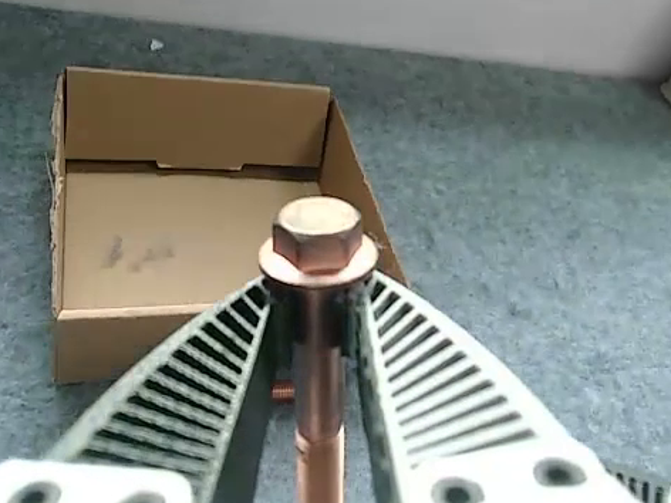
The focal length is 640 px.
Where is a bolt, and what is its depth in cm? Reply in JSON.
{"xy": [317, 229], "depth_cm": 10.7}
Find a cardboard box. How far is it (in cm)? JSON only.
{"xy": [175, 168], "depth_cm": 37.4}
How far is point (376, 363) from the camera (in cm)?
9.8
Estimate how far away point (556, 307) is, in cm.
38.9
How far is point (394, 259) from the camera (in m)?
0.315
